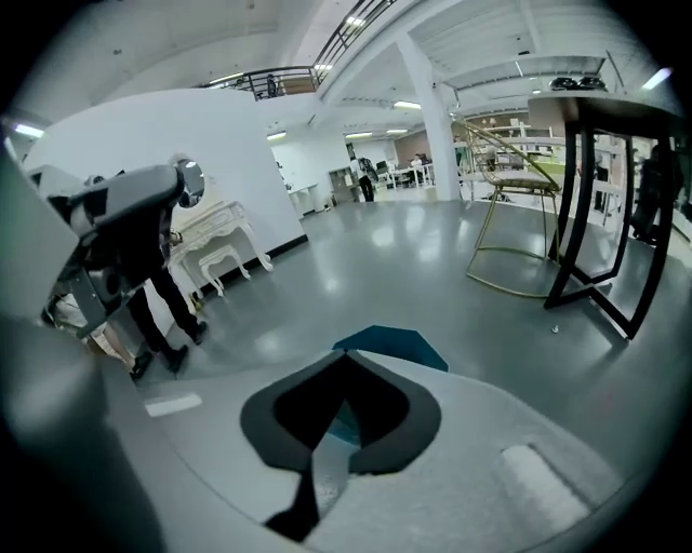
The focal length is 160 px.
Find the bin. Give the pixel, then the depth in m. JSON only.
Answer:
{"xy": [407, 342], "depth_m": 0.295}

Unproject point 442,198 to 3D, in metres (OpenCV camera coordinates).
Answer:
(1.239, -0.940, 1.839)

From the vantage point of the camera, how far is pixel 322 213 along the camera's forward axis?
145.25 inches

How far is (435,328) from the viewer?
543mm

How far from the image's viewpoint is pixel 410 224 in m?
1.503

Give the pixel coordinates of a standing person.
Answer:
(156, 279)

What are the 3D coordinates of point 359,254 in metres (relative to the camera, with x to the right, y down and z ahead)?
(0.100, -0.129, 1.264)

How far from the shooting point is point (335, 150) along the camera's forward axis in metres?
4.138

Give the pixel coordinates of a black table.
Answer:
(606, 205)

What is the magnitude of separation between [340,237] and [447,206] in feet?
4.225

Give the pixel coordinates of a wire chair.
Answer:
[507,217]

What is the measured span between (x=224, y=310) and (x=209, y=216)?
2.634 ft

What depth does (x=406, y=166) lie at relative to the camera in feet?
16.078

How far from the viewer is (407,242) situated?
1.191 metres

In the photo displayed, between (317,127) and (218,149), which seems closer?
(218,149)

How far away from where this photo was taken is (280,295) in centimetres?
108.5

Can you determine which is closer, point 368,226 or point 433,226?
point 433,226

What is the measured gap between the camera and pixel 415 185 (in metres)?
5.149

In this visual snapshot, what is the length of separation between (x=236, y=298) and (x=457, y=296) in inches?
61.62

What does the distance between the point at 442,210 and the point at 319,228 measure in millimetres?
1687
